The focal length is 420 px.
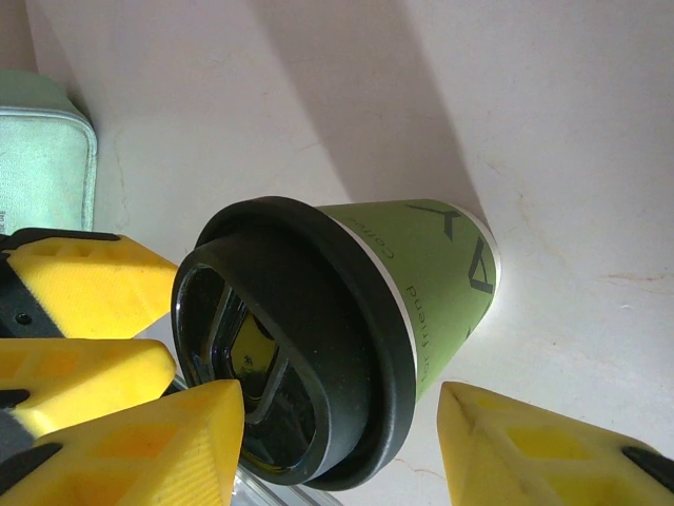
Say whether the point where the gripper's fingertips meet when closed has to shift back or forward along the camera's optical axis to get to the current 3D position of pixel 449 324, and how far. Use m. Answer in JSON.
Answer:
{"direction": "forward", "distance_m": 0.028}

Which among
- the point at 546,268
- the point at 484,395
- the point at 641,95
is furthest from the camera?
the point at 546,268

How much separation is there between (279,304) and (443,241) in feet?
0.233

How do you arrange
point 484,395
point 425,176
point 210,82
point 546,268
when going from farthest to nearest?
1. point 210,82
2. point 425,176
3. point 546,268
4. point 484,395

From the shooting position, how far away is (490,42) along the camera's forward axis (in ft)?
0.545

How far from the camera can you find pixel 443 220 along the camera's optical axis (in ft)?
0.503

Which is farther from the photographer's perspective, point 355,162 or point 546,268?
point 355,162

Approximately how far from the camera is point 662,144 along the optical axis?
0.138 metres

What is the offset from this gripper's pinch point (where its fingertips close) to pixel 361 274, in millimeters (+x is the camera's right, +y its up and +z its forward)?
(5, 29, 2)

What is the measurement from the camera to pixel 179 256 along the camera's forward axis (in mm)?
375

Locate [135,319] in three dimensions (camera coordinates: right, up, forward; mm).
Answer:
(-83, -28, 170)

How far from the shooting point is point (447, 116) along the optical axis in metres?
0.184

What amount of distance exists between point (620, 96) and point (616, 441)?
0.127 metres

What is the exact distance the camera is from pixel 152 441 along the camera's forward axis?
7.0cm

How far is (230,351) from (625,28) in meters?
0.164

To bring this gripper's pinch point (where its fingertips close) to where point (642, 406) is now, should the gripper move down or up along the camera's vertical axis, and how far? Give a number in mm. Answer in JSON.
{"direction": "down", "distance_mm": 26}

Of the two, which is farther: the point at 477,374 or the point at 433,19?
the point at 477,374

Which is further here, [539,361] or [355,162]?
[355,162]

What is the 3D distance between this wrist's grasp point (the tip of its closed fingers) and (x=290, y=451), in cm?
2.1

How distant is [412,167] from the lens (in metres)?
0.202

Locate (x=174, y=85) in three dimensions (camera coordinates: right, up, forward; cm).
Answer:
(-12.5, 13.0, 32.0)

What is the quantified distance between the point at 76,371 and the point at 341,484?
0.078 metres

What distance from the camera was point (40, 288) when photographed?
15.7 cm

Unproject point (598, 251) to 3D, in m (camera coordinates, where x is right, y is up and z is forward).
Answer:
(0.101, 0.001, 0.158)

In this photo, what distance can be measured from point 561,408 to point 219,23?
29.4 cm

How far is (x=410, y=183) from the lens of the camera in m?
0.205

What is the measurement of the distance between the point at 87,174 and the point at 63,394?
1.363ft
